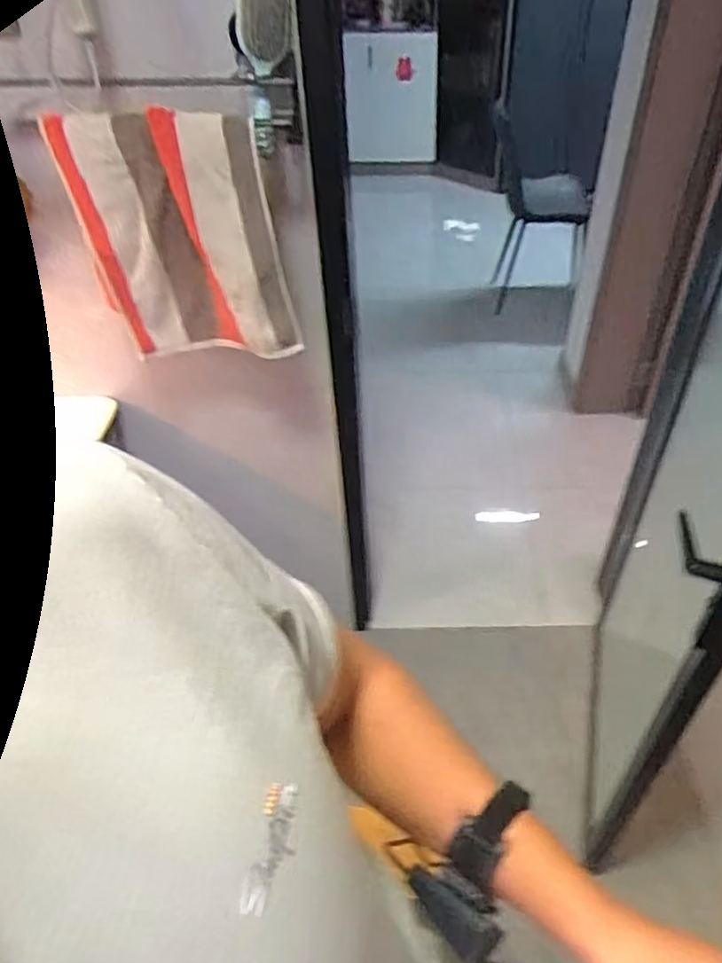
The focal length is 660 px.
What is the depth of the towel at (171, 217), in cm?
101.9
